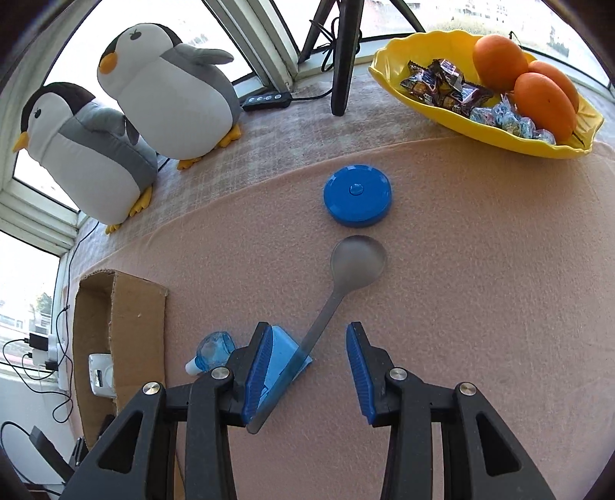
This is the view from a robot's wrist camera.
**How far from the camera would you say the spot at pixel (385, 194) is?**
about 15.4 centimetres

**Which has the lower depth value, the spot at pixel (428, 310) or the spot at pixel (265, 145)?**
the spot at pixel (428, 310)

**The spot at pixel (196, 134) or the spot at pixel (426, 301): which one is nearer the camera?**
the spot at pixel (426, 301)

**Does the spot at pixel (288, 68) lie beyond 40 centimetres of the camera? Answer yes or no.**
no

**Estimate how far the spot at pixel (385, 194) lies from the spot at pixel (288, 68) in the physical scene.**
about 23.5 centimetres

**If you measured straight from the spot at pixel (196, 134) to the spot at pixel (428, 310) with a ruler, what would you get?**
about 28.7 centimetres

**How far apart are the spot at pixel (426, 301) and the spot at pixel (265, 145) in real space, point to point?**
about 21.6 centimetres

